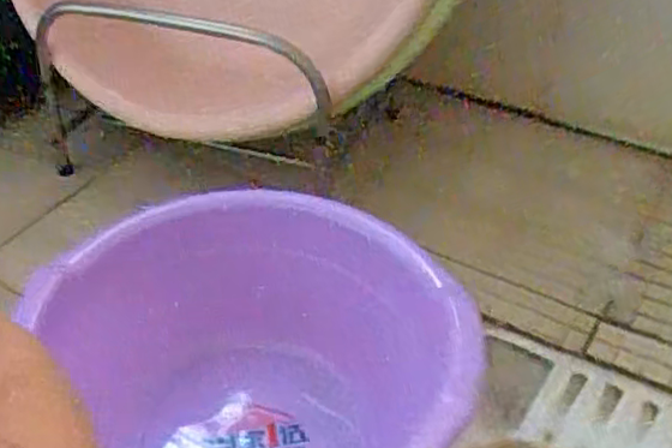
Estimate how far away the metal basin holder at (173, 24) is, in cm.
83.4
